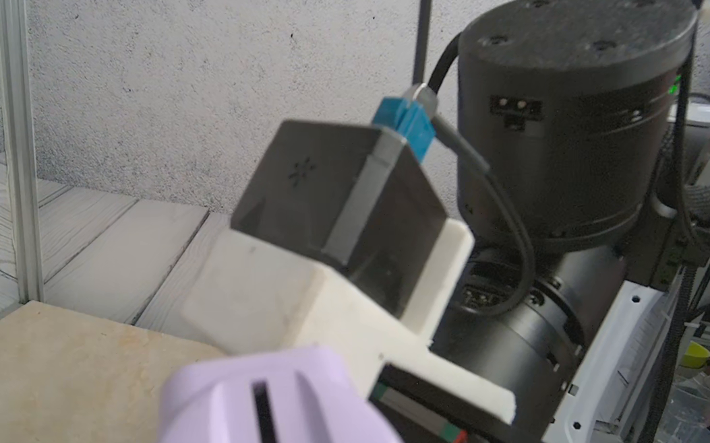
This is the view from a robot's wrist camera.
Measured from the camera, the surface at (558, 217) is 16 centimeters away.
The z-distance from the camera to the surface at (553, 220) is 16 centimeters.
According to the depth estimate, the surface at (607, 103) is 13 centimeters from the camera.
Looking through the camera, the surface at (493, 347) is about 16 centimeters away.
